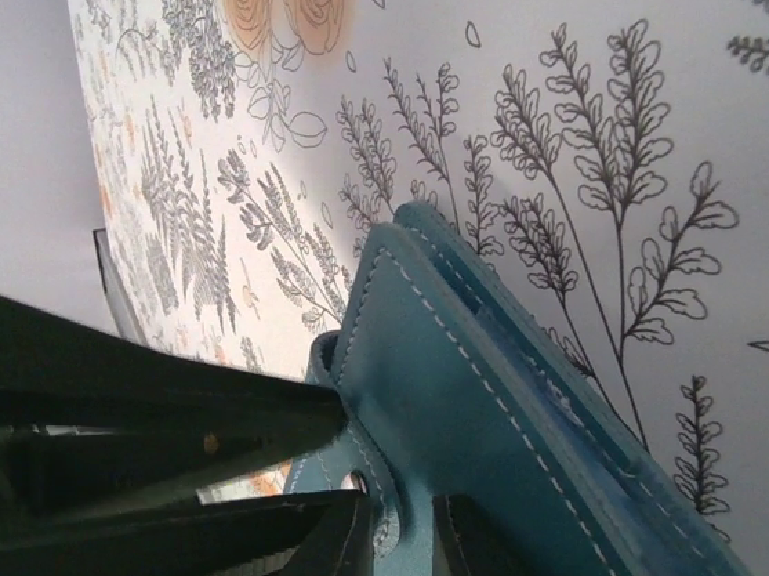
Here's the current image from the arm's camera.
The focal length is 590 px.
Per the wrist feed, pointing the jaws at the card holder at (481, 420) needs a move up.
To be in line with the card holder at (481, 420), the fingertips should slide 9 mm to the right.
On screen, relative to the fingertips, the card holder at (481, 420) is higher.
